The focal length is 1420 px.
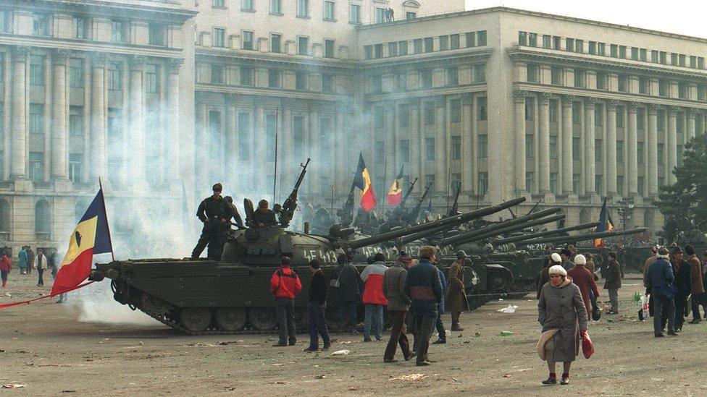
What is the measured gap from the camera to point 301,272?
30203 millimetres

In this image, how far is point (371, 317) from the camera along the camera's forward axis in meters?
27.4

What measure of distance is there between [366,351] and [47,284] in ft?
105

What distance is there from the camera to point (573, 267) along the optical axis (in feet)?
90.1

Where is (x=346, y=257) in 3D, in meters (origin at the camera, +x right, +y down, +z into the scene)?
(-0.14, 1.20, 28.66)

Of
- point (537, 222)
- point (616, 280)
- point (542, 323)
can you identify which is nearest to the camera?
point (542, 323)

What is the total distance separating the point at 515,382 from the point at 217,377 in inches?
169

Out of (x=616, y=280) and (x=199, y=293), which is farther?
(x=616, y=280)

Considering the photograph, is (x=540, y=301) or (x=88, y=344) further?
(x=88, y=344)

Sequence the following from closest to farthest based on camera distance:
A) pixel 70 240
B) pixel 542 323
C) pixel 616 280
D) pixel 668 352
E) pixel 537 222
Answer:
1. pixel 542 323
2. pixel 668 352
3. pixel 70 240
4. pixel 616 280
5. pixel 537 222

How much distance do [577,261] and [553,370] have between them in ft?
25.6

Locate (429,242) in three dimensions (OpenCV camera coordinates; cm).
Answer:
(202, 118, 3794)

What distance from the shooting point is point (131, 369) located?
21938 mm

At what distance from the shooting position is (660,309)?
87.8 ft

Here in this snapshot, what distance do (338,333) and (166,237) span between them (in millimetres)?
42123

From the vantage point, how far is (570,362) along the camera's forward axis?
18844 mm

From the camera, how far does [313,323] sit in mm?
25188

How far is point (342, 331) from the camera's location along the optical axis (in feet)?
98.0

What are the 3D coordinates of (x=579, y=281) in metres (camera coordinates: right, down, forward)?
(4.22, 1.55, 26.50)

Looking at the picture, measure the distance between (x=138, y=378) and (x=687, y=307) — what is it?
51.2 ft

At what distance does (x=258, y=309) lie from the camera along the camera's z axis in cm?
3006

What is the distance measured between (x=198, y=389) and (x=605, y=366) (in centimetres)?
631
